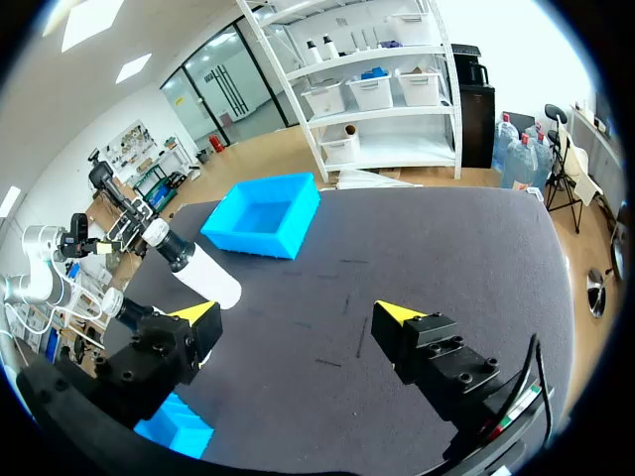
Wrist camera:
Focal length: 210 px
**Between the spot at pixel column 335, row 69 and the spot at pixel column 213, row 96, how far is it? I need it in metres. Round it.**
Roughly 3.1 meters

**depth of the spot at pixel column 213, row 96 relative to the spot at pixel column 335, row 69, how much more
I need it in metres. Round it.**
Roughly 1.9 meters

**I'd like to know which is nearer the camera: the spot at pixel column 149, row 96 or the spot at pixel column 281, row 401.**
The spot at pixel column 281, row 401

**I'm trying to figure out how much farther back the spot at pixel column 146, row 173 is than the spot at pixel column 343, row 120. Any idea? I need it in metres. Round it.**
Roughly 1.9 meters

**Please report the distance between the lens and the spot at pixel column 320, row 73. I need it in metres. Round it.**
Roughly 1.4 meters

**The spot at pixel column 146, row 173 is how far from the spot at pixel column 343, row 120? I need it in metres. Round it.**
Roughly 3.9 meters

**So how far is the spot at pixel column 149, row 96 from the spot at pixel column 320, row 73? I need it in metres. Round it.**
Roughly 4.3 meters

